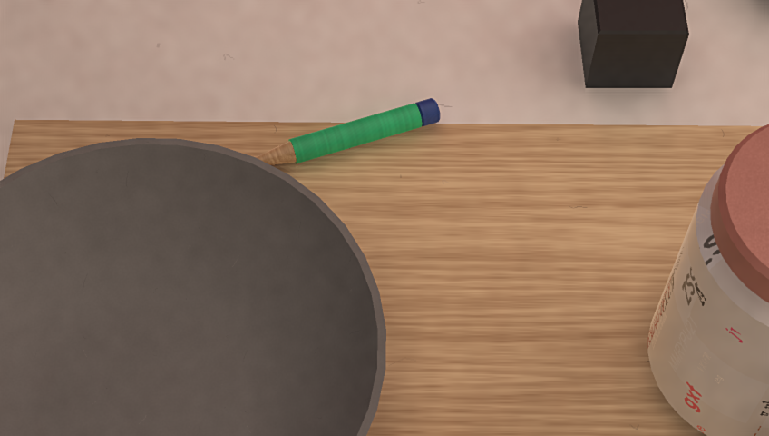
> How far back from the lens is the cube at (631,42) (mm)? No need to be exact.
555 mm from the camera.
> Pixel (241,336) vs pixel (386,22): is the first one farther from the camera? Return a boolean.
false
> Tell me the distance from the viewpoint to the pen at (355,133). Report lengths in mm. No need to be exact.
The camera is 554 mm from the pen at (355,133).
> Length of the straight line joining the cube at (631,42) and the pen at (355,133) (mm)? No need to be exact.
It comes to 123 mm.
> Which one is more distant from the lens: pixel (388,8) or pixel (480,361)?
pixel (388,8)
